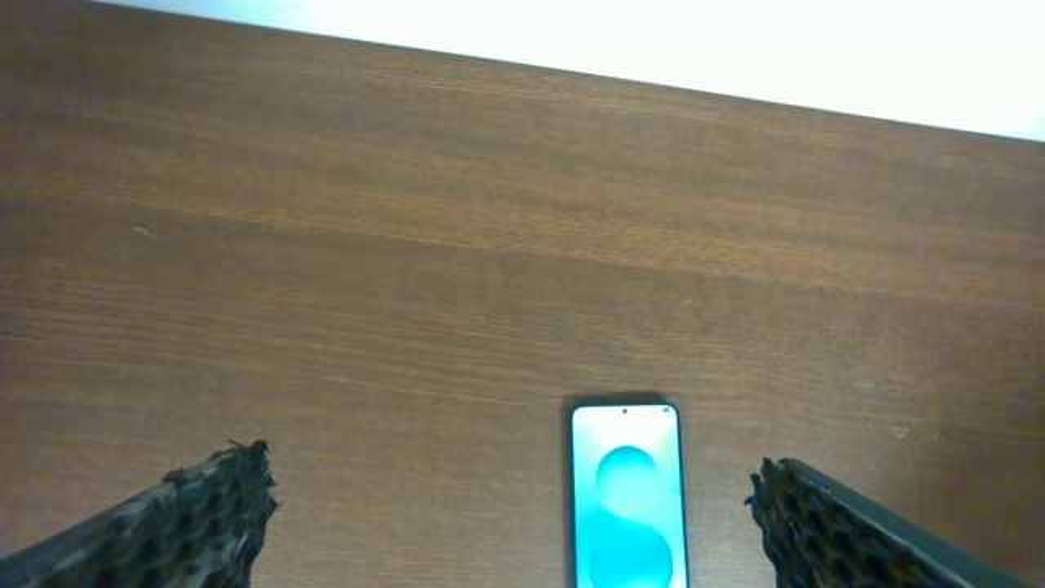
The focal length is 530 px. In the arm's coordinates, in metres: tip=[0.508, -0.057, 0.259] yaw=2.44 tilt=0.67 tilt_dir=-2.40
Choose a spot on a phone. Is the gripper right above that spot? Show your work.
Phone: at (626, 435)
Going straight down, the gripper lands at: (480, 428)
Offset right in the picture: about 0.098 m
Offset up in the picture: about -0.003 m
Picture right, in the arm's axes = (cos(yaw), sin(yaw)) = (cos(2.44), sin(2.44)) = (-0.764, 0.645)
Picture up, in the arm's axes = (-sin(yaw), cos(yaw)) = (-0.645, -0.764)
Move = offset right * picture right + offset up * picture up = 0.098 * (-0.764, 0.645) + (-0.003) * (-0.645, -0.764) = (-0.073, 0.066) m
Goal = tip + move = (0.508, -0.057) + (-0.073, 0.066) = (0.435, 0.009) m
Length of the move = sqrt((-0.073)^2 + 0.066^2) = 0.098 m
Lined up (within 0.02 m)? 0.098 >= 0.02, so no
